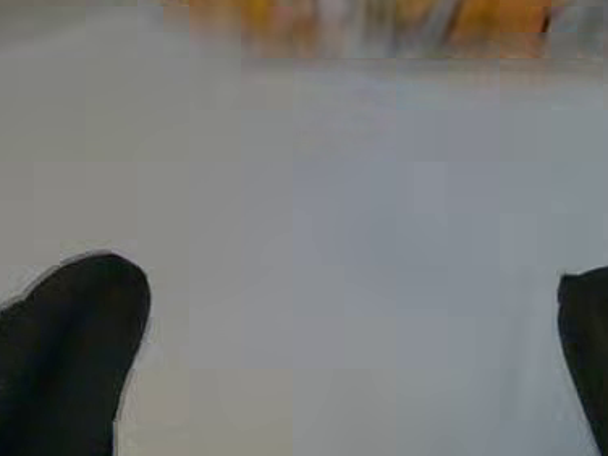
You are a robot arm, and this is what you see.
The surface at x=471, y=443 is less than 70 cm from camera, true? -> Yes
